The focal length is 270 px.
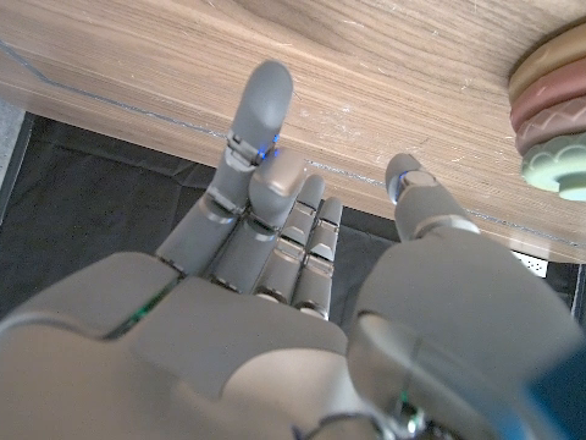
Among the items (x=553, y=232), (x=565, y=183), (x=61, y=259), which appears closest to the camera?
(x=565, y=183)

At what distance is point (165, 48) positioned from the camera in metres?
0.28

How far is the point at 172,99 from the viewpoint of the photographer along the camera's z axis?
0.38m

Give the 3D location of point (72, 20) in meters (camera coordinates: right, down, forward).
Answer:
(-0.214, -0.179, 0.270)

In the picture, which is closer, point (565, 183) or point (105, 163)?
point (565, 183)

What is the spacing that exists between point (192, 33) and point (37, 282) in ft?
2.38

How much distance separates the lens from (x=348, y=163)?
17.49 inches

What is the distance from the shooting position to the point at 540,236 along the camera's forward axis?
0.58m

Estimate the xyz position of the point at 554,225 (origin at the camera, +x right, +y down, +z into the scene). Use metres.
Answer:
(0.464, 0.010, 0.486)

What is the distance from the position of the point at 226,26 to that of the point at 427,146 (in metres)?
0.25

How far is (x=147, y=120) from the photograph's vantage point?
487mm

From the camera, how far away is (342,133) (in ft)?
1.16

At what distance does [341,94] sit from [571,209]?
1.289 ft

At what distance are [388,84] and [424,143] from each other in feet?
0.37

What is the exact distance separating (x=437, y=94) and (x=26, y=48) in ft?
1.58

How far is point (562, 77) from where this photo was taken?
0.516 ft

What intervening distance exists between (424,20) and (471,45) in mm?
38

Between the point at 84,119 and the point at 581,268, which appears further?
the point at 581,268

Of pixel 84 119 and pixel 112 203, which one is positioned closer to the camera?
pixel 84 119

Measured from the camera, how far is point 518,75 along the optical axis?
18.6 centimetres

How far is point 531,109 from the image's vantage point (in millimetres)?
175

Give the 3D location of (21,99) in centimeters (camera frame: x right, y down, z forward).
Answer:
(-55.2, -22.5, 55.9)

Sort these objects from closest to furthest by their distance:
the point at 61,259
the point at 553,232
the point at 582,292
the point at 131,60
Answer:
the point at 131,60
the point at 553,232
the point at 61,259
the point at 582,292
